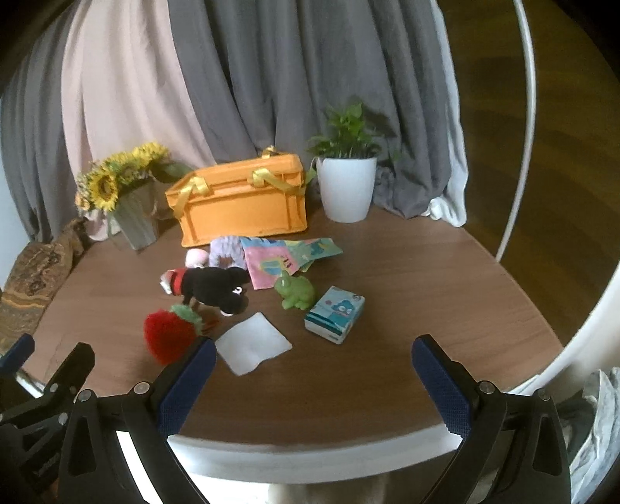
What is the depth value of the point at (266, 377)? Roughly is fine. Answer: ~258 mm
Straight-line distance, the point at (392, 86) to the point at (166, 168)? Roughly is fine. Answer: ~606 mm
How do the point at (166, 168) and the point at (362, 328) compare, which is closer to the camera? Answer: the point at (362, 328)
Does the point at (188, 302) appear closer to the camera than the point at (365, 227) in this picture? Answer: yes
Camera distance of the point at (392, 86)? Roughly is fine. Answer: ~414 mm
